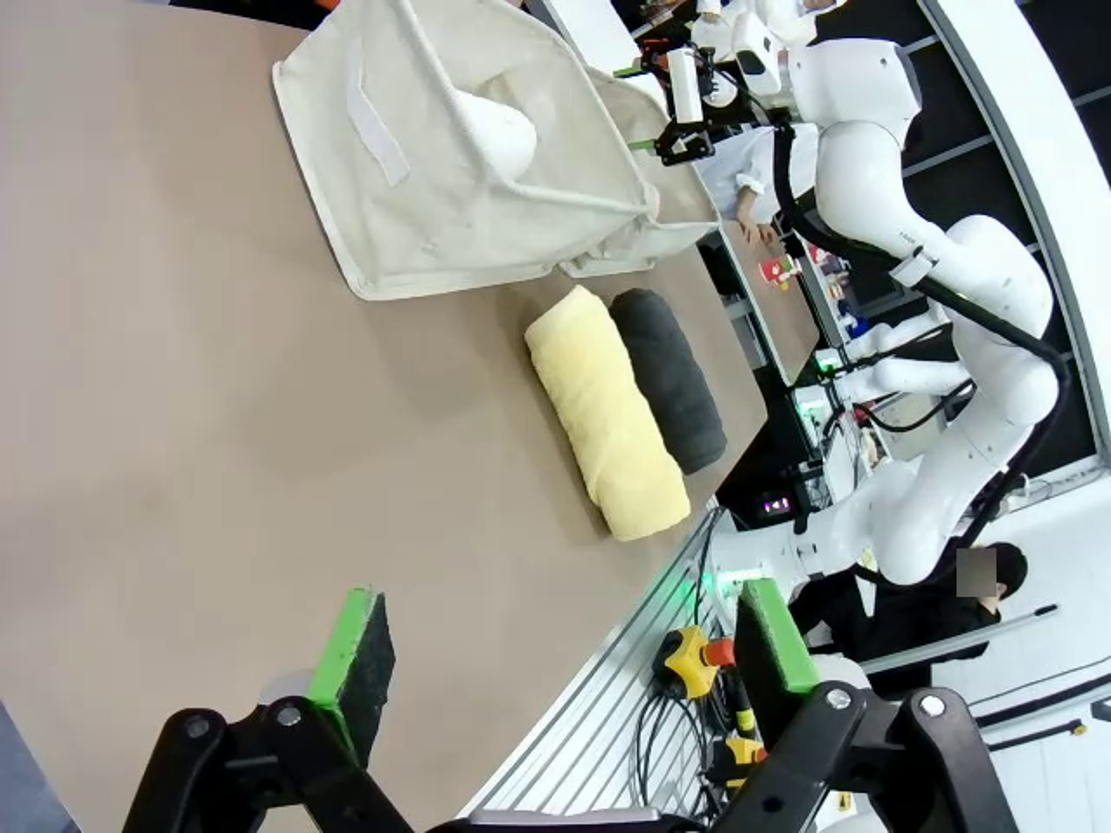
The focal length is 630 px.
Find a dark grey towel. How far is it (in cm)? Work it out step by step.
Position in the image: (672, 386)
Endpoints: (629, 290), (709, 463)
Size in the image = sqrt((709 - 629)^2 + (463 - 290)^2) = 191 px
Real size: about 20.9 cm
Depth = focal length * real size / size in the image = 630 * 20.9 / 191 = 68.9 cm
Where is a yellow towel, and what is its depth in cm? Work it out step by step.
Position in the image: (580, 356)
Endpoints: (555, 306), (655, 529)
Size in the image = sqrt((655 - 555)^2 + (529 - 306)^2) = 244 px
Real size: about 20.9 cm
Depth = focal length * real size / size in the image = 630 * 20.9 / 244 = 54.0 cm
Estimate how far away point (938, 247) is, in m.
0.574
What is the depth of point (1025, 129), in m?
2.794
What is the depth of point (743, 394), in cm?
106.7
